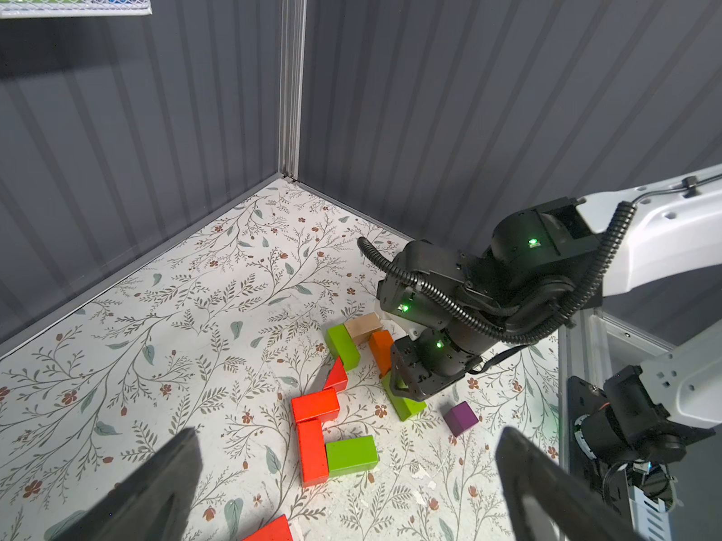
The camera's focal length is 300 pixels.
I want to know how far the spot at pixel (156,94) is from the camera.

I'd estimate 44.7 cm.

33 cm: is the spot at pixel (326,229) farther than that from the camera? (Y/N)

Y

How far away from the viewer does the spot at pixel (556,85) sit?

Its depth is about 50.4 cm.

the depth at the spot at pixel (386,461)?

It's roughly 39.4 cm from the lens.

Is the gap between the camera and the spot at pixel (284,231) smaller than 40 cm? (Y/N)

N

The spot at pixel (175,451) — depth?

The depth is 8.0 cm.

